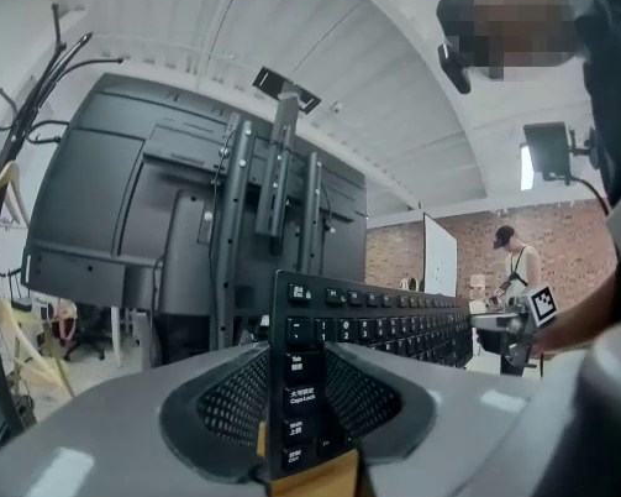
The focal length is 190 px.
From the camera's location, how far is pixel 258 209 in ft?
1.484

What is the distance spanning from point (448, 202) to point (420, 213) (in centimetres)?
70.1

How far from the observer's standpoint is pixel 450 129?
5.816ft

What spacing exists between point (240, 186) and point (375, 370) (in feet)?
1.351

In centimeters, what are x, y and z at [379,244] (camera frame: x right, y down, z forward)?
(172.6, -11.6, 451.6)

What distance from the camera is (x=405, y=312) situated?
136 millimetres

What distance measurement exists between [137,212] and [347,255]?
717mm

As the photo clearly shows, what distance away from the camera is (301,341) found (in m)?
0.098

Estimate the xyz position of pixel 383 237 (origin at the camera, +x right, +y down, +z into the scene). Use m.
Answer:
(1.803, -0.268, 4.465)

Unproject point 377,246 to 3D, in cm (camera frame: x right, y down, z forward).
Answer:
(167.1, -5.4, 454.3)

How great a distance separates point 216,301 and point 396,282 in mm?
4151

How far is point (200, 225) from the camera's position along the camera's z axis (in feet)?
1.360

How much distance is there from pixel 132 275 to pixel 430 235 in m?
1.869

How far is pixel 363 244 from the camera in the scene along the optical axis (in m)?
0.845

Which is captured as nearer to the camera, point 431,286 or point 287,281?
point 287,281

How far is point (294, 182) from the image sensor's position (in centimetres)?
52.9

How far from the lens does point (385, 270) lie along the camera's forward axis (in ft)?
13.715

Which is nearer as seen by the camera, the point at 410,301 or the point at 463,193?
the point at 410,301

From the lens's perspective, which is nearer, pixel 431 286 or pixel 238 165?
pixel 238 165

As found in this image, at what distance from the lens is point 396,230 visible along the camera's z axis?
4222 millimetres

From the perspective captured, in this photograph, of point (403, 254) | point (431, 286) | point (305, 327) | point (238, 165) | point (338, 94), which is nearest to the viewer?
point (305, 327)

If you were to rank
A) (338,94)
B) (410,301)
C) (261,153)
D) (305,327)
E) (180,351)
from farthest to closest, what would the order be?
1. (338,94)
2. (180,351)
3. (261,153)
4. (410,301)
5. (305,327)

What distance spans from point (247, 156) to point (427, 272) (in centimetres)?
154.3
